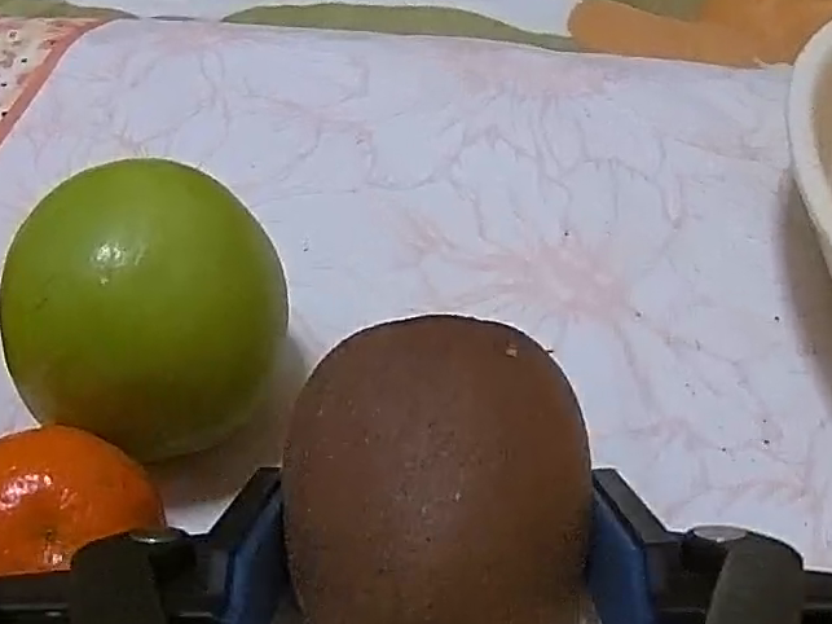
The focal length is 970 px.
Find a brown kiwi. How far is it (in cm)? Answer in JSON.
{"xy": [440, 491], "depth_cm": 11.7}
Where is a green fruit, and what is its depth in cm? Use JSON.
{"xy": [139, 286], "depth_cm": 15.1}
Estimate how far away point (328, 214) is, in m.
0.23
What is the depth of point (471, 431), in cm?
12.2
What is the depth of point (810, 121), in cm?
19.6
